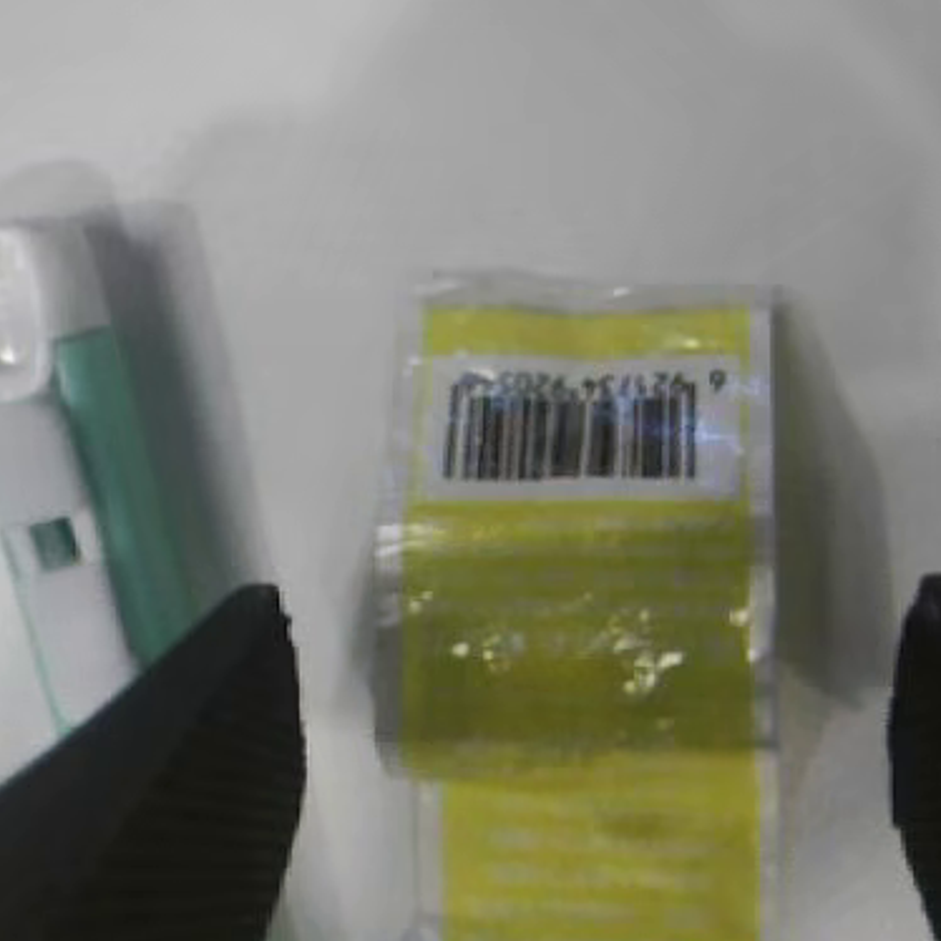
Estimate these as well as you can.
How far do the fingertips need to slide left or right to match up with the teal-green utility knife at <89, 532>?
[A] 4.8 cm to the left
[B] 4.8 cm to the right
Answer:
A
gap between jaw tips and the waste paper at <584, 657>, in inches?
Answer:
0.2 in
